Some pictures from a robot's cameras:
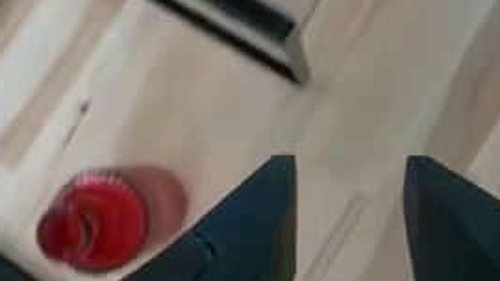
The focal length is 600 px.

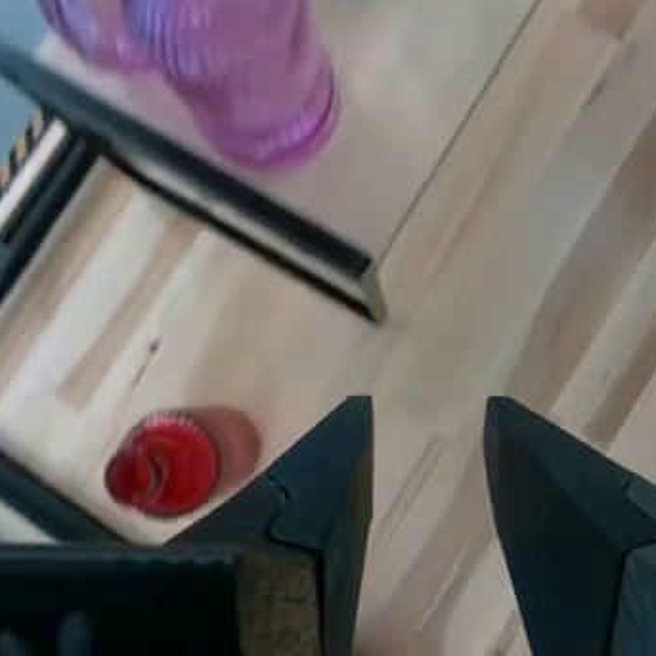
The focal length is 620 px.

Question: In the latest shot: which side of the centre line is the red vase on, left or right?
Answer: left

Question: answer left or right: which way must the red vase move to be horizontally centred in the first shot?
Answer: right

